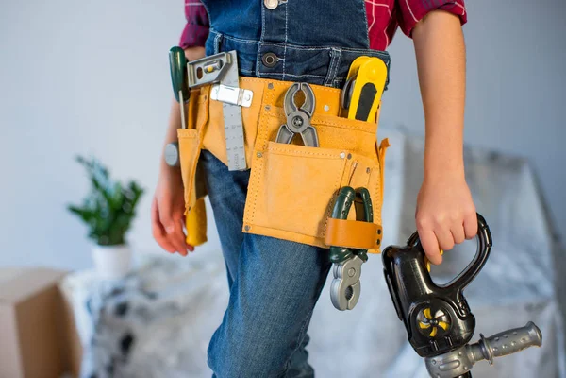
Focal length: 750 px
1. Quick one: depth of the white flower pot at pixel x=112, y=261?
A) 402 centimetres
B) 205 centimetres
B
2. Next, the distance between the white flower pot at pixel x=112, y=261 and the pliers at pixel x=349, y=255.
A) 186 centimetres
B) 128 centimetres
B
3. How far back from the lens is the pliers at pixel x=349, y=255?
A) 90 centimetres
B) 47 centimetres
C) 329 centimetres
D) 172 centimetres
A
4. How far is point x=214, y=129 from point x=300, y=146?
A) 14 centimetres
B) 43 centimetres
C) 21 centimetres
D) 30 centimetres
A
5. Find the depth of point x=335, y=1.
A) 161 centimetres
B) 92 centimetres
B
